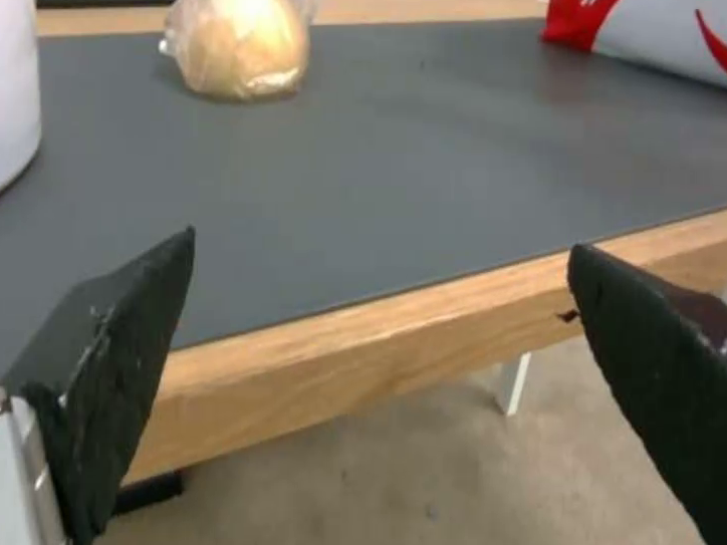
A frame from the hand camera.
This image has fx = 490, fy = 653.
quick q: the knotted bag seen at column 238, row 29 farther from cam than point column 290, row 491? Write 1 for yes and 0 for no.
0
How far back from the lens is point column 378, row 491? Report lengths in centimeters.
approximately 107.1 centimeters
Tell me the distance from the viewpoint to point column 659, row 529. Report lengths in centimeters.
approximately 104.6 centimeters
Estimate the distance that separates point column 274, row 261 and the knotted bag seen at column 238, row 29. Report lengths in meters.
approximately 0.161 meters
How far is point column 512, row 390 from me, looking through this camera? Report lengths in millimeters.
approximately 1259 millimeters
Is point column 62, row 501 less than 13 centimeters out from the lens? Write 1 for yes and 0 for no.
1
